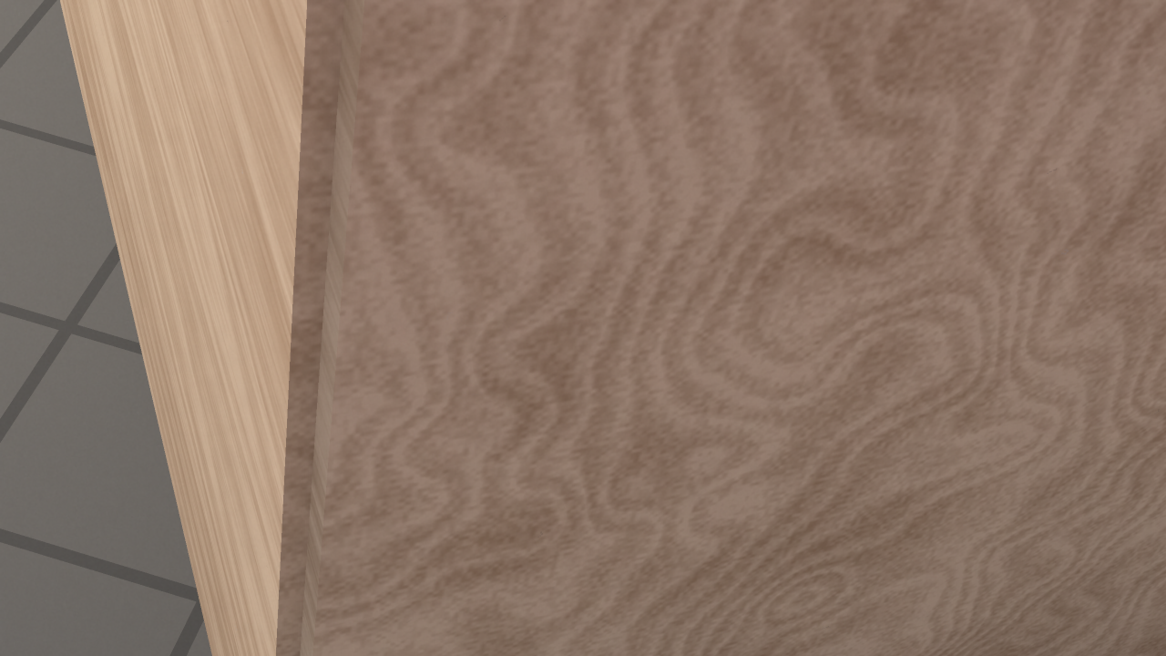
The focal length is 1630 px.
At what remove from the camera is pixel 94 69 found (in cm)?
36.8

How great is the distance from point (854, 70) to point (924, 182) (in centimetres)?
2.4

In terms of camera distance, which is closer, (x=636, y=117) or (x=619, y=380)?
(x=636, y=117)

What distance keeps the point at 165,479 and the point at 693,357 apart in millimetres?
172

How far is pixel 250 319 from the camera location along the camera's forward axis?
0.208 m

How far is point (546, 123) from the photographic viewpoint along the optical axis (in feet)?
0.531

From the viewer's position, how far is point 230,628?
27.8 centimetres

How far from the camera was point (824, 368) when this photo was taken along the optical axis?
0.695 feet

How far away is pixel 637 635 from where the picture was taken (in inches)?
9.82

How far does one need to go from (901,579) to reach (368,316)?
0.414ft

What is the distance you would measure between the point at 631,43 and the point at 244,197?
62 millimetres

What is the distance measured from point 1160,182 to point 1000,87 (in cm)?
3.7

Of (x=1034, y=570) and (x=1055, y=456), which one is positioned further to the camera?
(x=1034, y=570)

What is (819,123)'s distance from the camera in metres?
0.176

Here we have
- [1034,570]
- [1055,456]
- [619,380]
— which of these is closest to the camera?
[619,380]

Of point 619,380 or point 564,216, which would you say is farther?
point 619,380

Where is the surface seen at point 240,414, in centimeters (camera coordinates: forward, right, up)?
(22.9, -4.8, -1.2)

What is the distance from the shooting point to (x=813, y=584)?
257 millimetres

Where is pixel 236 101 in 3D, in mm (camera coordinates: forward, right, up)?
(193, -41, 27)

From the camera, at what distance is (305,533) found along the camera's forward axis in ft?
0.691

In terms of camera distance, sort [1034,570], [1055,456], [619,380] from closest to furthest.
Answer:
[619,380]
[1055,456]
[1034,570]

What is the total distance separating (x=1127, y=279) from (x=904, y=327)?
3.4 cm

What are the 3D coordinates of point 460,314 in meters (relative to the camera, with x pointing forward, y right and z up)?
(0.179, -0.013, 0.001)
